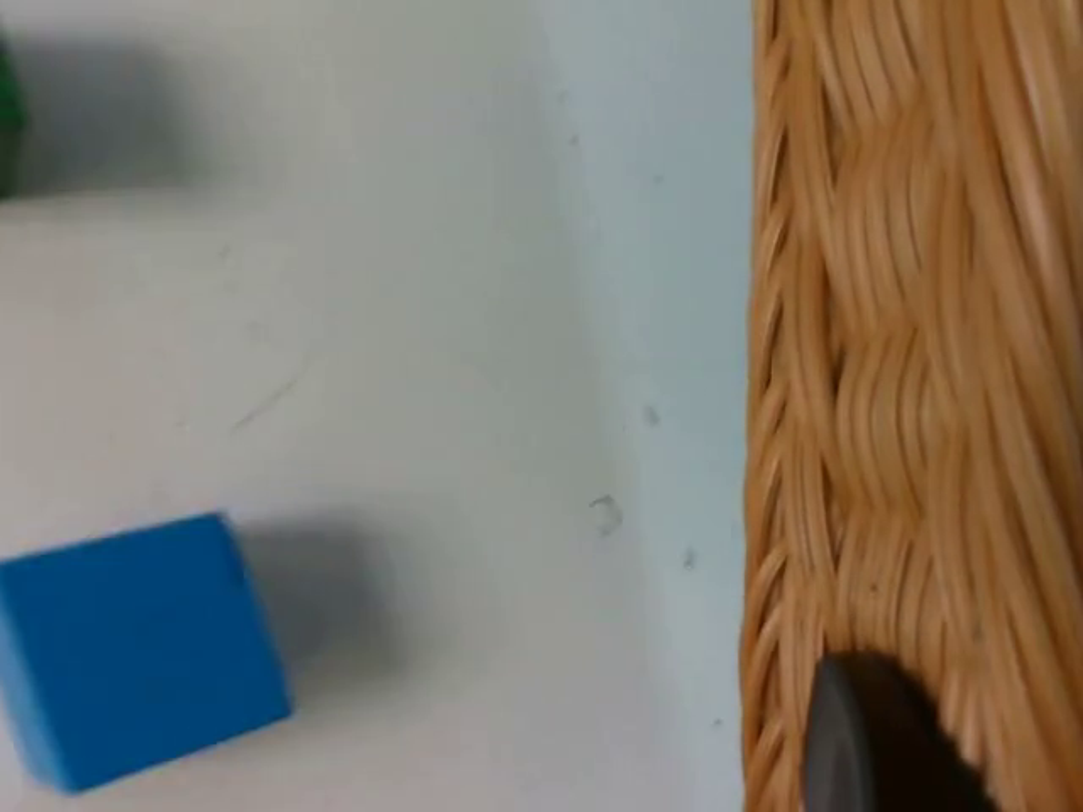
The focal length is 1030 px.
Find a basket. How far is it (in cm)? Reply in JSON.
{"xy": [916, 482], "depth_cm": 10.2}
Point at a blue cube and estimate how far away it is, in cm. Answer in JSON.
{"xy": [141, 660], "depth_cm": 22.7}
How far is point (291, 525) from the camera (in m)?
0.30
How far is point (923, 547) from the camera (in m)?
0.10
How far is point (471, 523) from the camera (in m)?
0.34
